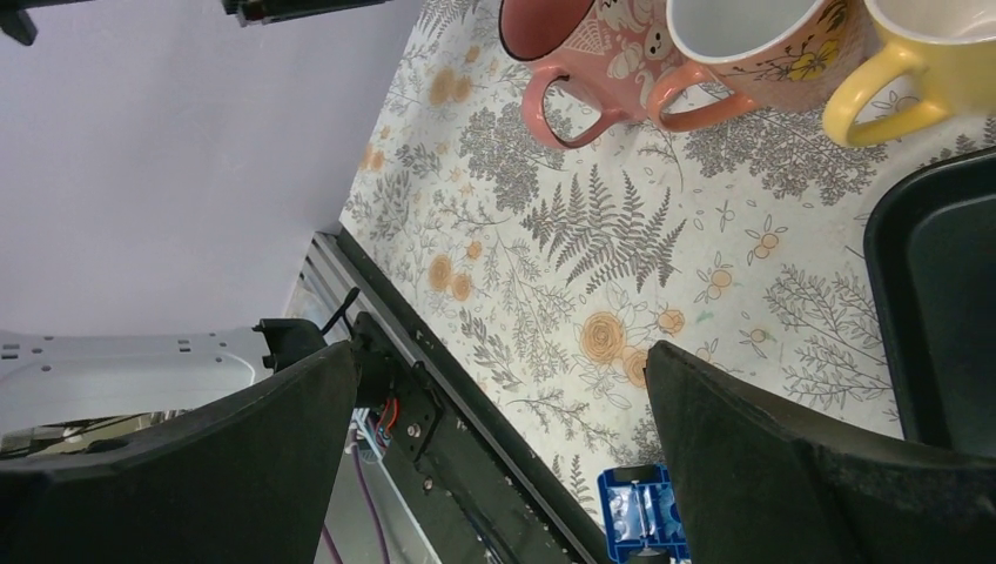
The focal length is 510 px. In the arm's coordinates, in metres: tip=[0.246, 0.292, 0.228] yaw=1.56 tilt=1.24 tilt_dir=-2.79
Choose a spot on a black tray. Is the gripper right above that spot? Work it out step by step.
Black tray: at (931, 222)
Where the gripper would land: (770, 372)
Offset right in the picture ≈ 0.085 m
Offset up in the picture ≈ 0.072 m
Picture right, in the arm's axes = (cos(yaw), sin(yaw)) = (cos(1.56), sin(1.56)) = (0.011, 1.000)
Picture up, in the arm's axes = (-sin(yaw), cos(yaw)) = (-1.000, 0.011)
Move = offset right · picture right + offset up · picture up = 0.085 · (0.011, 1.000) + 0.072 · (-1.000, 0.011) = (-0.071, 0.086) m
Goal = tip + move = (0.246, 0.292) + (-0.071, 0.086) = (0.175, 0.378) m
Distance to move = √((-0.071)² + 0.086²) = 0.112 m
Lined up (within 0.02 m)? 0.112 ≥ 0.02, so no
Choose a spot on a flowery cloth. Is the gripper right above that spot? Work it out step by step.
Flowery cloth: at (565, 257)
Where the gripper would land: (770, 372)
Offset right in the picture ≈ -0.149 m
Offset up in the picture ≈ 0.099 m
Picture right, in the arm's axes = (cos(yaw), sin(yaw)) = (cos(1.56), sin(1.56)) = (0.011, 1.000)
Picture up, in the arm's axes = (-sin(yaw), cos(yaw)) = (-1.000, 0.011)
Move = offset right · picture right + offset up · picture up = -0.149 · (0.011, 1.000) + 0.099 · (-1.000, 0.011) = (-0.101, -0.148) m
Goal = tip + move = (0.246, 0.292) + (-0.101, -0.148) = (0.145, 0.144) m
Distance to move = √((-0.101)² + (-0.148)²) = 0.179 m
Lined up (within 0.02 m)? 0.179 ≥ 0.02, so no
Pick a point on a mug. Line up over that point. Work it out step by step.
Mug: at (939, 34)
Where the gripper would land: (770, 372)
Offset right in the picture ≈ 0.104 m
Offset up in the picture ≈ 0.119 m
Picture right, in the arm's axes = (cos(yaw), sin(yaw)) = (cos(1.56), sin(1.56)) = (0.011, 1.000)
Picture up, in the arm's axes = (-sin(yaw), cos(yaw)) = (-1.000, 0.011)
Move = offset right · picture right + offset up · picture up = 0.104 · (0.011, 1.000) + 0.119 · (-1.000, 0.011) = (-0.118, 0.105) m
Goal = tip + move = (0.246, 0.292) + (-0.118, 0.105) = (0.128, 0.397) m
Distance to move = √((-0.118)² + 0.105²) = 0.158 m
Already lined up (within 0.02 m)? 0.158 ≥ 0.02, so no
